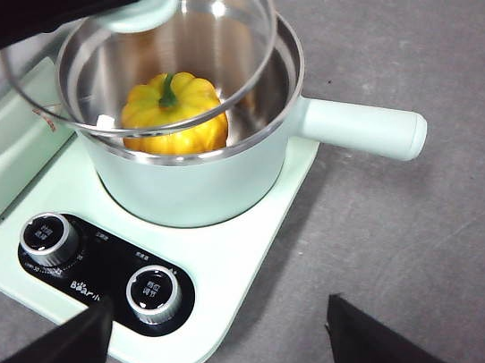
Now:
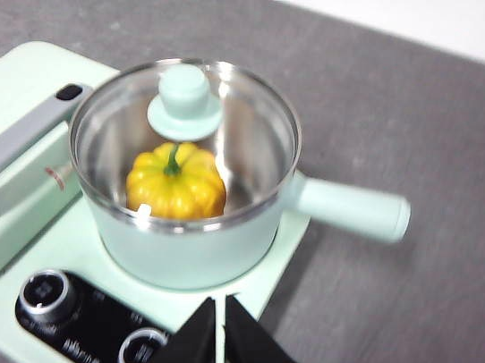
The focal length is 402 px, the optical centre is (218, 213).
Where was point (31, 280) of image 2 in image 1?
[30, 224]
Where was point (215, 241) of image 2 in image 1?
[218, 173]
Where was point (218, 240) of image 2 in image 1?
[222, 172]
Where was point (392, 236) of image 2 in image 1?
[408, 152]
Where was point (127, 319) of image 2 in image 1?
[132, 258]
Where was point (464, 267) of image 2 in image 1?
[482, 190]
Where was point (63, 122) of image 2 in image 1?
[48, 58]
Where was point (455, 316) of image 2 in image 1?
[473, 239]
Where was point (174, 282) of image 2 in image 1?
[178, 218]
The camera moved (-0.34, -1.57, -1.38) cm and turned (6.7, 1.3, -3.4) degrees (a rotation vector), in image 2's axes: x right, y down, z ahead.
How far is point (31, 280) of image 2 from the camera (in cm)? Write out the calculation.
In image 1: (30, 224)
Lens distortion: small
Corrected for the turn = (30, 224) rotated by (-6.7, -1.3, 3.4) degrees = (15, 260)
Shift in y = 260 - 280 = -20 px
Pixels from centre = 260 - 213 = 47 px
Depth = (focal length · move down - pixels from centre · move ahead) / shift = (402 · (-1.57) - 47 · (-1.38)) / (-20) = (-631.14 - (-64.86)) / (-20) = -566.28 / (-20) = 28.3 cm
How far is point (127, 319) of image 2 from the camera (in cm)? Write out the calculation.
In image 1: (132, 258)
Lens distortion: small
Corrected for the turn = (132, 258) rotated by (-6.7, -1.3, 3.4) degrees = (117, 301)
Shift in y = 301 - 319 = -18 px
Pixels from centre = 301 - 213 = 88 px
Depth = (focal length · move down - pixels from centre · move ahead) / shift = (402 · (-1.57) - 88 · (-1.38)) / (-18) = (-631.14 - (-121.44)) / (-18) = -509.7 / (-18) = 28.3 cm
